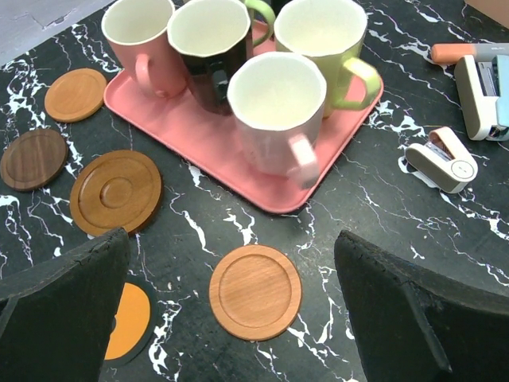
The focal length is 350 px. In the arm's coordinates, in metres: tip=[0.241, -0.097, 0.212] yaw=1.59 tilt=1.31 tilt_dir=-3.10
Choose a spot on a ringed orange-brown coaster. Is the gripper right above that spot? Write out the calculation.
Ringed orange-brown coaster: pixel (255, 282)
Going straight down, the gripper lands at: (257, 299)
Offset right in the picture ≈ -0.001 m
Offset up in the picture ≈ 0.017 m
Picture right, in the arm's axes = (cos(yaw), sin(yaw)) = (cos(1.59), sin(1.59)) = (-0.019, 1.000)
Picture up, in the arm's axes = (-sin(yaw), cos(yaw)) = (-1.000, -0.019)
Move = offset right × picture right + offset up × picture up = -0.001 × (-0.019, 1.000) + 0.017 × (-1.000, -0.019) = (-0.017, -0.001) m
New position = tip + move = (0.241, -0.097) + (-0.017, -0.001) = (0.224, -0.098) m
Distance to move = √((-0.017)² + (-0.001)²) = 0.017 m
Lined up (within 0.02 m)? 0.017 < 0.02, so yes
